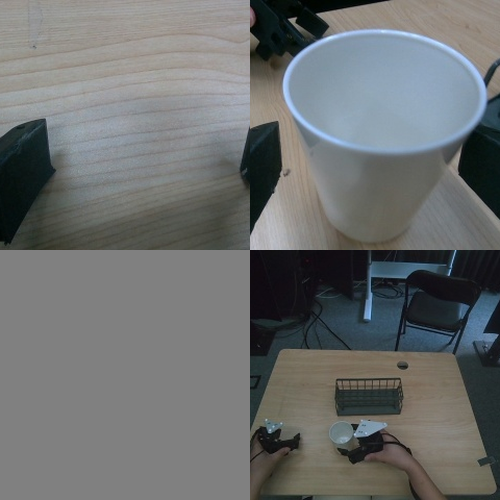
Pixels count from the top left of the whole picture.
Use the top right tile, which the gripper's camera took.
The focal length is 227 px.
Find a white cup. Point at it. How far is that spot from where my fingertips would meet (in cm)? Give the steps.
Where the fingertips would meet: pixel (365, 137), depth ≈ 11.2 cm
White cup: pixel (384, 129), depth ≈ 13.8 cm
Ahead = object depth - fingertip depth = 13.8 - 11.2 = 2.6 cm
Right of the fingertips ≈ 1.4 cm
Down from the fingertips ≈ -0.4 cm
Distance = √(ahead² + right² + down²) = √(2.6² + 1.4² + (-0.4)²) = 3.0 cm
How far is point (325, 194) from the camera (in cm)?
10.9
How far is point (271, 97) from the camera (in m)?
0.234
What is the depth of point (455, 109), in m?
0.092
